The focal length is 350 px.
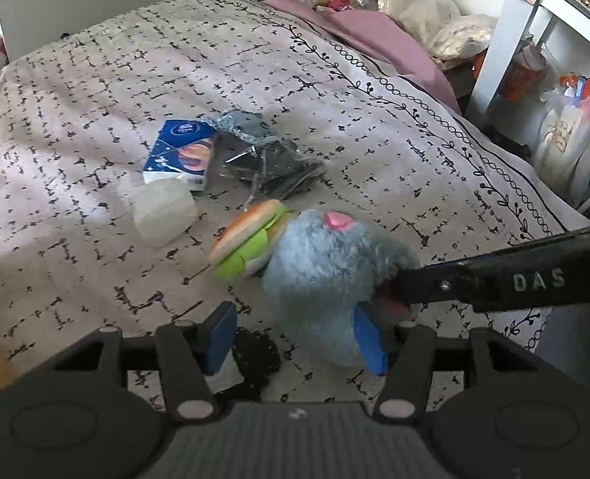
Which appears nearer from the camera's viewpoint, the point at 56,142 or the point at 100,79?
the point at 56,142

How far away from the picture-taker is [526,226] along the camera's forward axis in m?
0.313

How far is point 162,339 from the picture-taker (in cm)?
9.0

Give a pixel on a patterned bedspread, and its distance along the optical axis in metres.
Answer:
(70,112), 0.301 metres

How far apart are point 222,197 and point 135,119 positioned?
0.144 m

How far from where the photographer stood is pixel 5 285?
7.47 inches

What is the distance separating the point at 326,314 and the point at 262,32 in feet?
1.351

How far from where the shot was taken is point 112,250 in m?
0.217

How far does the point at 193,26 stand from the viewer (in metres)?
0.408

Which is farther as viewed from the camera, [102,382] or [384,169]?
[384,169]

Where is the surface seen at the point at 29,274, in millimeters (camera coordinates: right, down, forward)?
(-194, 27, 197)

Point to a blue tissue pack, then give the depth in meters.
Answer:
(184, 152), 0.261 meters

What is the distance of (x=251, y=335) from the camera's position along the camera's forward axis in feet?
0.649

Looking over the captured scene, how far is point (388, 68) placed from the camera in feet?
1.398

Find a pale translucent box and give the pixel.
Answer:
(165,214)

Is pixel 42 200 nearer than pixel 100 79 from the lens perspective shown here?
Yes

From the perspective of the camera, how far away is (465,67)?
537mm

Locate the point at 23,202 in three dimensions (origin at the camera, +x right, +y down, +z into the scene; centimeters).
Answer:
(-24.7, -3.1, 24.0)

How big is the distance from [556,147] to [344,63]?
1.611ft

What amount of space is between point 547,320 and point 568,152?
1.557 feet

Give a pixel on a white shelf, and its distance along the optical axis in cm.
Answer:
(507,30), 33.0 cm

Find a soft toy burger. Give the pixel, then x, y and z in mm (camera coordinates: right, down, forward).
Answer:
(251, 237), at (-24, -1, 188)

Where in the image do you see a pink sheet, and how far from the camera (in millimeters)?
[375, 39], 481 millimeters
